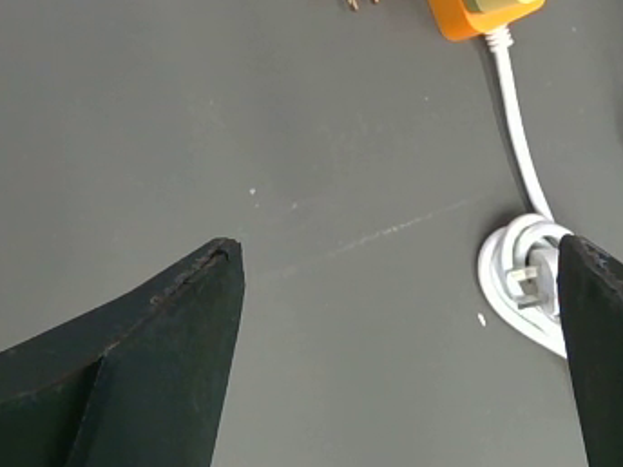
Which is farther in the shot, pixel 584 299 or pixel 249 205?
pixel 249 205

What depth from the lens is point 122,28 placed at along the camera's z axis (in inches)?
12.23

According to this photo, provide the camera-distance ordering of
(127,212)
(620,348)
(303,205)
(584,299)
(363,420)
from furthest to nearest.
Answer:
(363,420), (303,205), (127,212), (584,299), (620,348)

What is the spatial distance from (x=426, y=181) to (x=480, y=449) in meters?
0.152

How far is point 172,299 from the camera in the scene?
11.2 cm

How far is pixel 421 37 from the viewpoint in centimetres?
34.9

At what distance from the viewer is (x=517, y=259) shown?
0.363 m

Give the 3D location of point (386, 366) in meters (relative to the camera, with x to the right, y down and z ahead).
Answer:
(0.039, 0.068, 0.368)

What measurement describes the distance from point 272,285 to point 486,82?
0.152 meters

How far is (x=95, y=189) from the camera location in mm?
317

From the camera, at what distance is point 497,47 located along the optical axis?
1.153 feet

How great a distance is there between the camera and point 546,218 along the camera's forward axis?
0.368m

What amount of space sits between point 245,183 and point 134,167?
49mm

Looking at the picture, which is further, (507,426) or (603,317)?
(507,426)

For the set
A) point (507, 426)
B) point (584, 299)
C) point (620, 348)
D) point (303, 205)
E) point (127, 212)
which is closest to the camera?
point (620, 348)

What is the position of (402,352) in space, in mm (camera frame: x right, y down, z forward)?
(48, 61, 369)

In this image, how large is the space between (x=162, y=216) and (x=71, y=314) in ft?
0.183

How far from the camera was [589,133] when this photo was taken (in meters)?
0.385

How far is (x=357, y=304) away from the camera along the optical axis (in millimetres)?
359

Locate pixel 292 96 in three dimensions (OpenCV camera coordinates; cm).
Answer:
(-0.9, -6.5, 33.5)

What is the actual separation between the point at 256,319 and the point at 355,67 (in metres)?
0.130

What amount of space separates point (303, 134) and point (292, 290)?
0.075m
